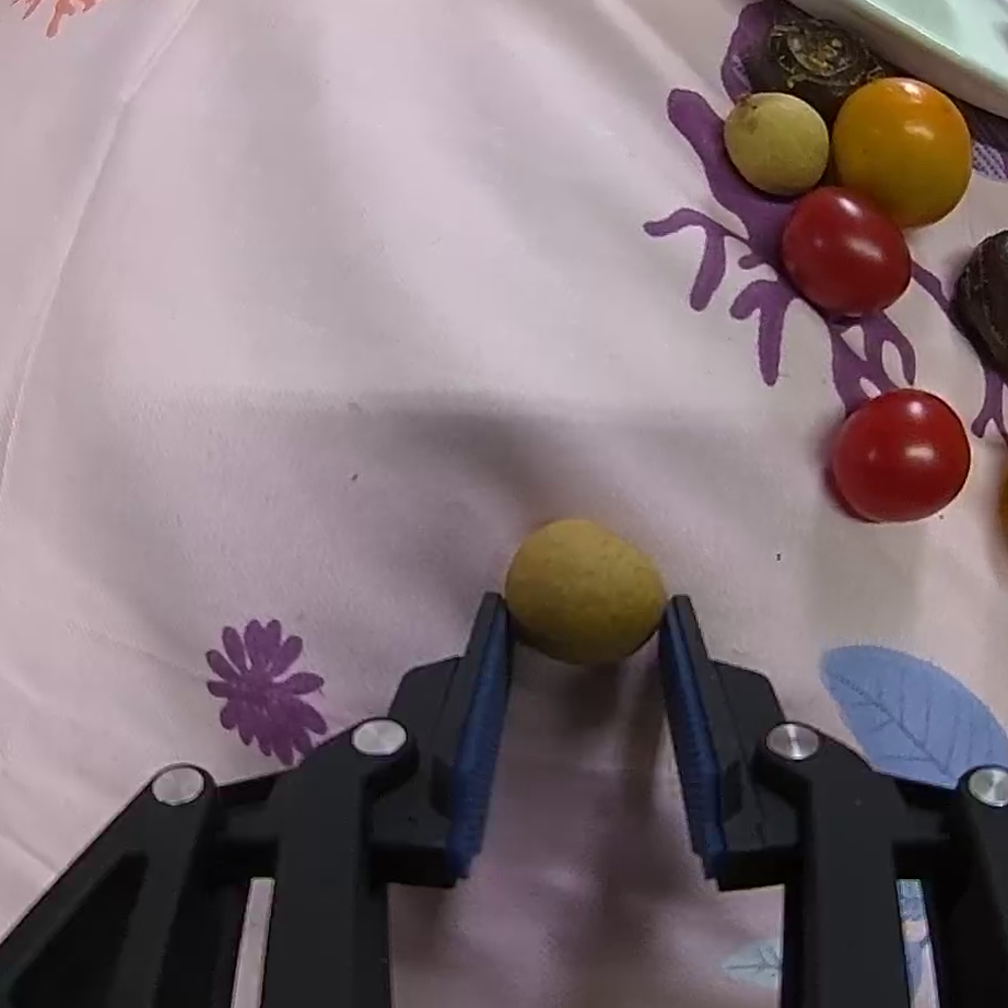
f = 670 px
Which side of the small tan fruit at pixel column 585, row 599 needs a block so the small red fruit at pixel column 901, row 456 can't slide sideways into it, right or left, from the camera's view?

Right.

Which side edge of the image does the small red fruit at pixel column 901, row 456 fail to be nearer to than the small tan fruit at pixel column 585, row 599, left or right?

Left.

